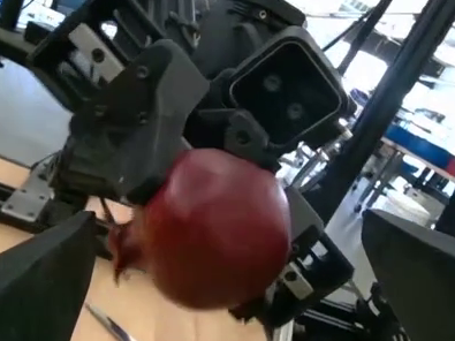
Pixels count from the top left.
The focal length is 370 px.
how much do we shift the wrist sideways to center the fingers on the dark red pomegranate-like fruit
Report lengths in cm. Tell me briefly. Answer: Close to 0.7 centimetres left.
